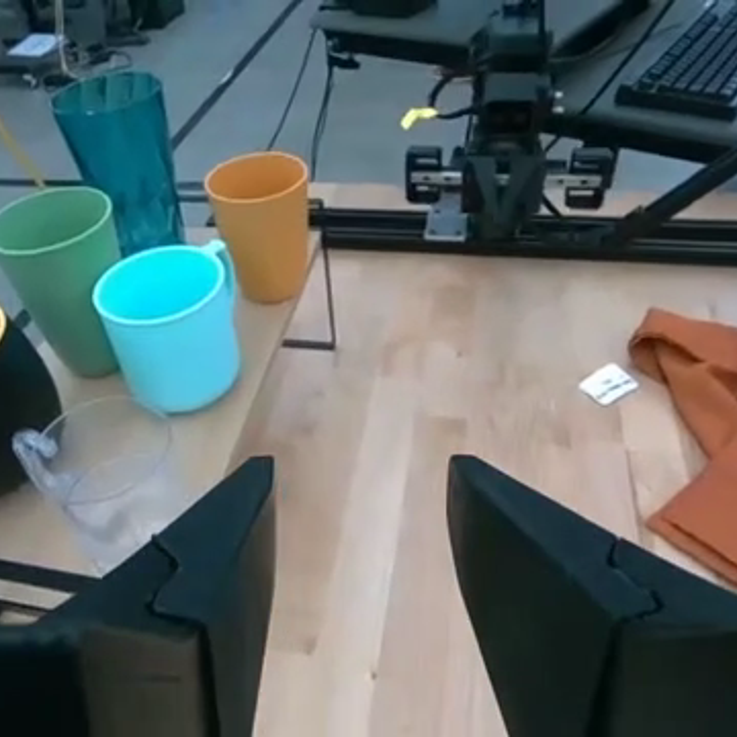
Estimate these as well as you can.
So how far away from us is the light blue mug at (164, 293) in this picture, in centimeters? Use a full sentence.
Seen from the camera, the light blue mug at (164, 293) lies at a depth of 45.8 centimeters.
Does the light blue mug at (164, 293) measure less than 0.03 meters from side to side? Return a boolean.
False
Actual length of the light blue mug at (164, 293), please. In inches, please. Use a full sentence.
Measured along its longest side, the light blue mug at (164, 293) is about 4.4 inches.
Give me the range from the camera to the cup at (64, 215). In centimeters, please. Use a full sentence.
The distance from the camera to the cup at (64, 215) is 45.9 centimeters.
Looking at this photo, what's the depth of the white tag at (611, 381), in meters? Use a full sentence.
In this image, the depth of the white tag at (611, 381) is roughly 0.647 meters.
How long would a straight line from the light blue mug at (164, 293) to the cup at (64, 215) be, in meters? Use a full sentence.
Measured in 3D, the distance from the light blue mug at (164, 293) to the cup at (64, 215) is 0.089 meters.
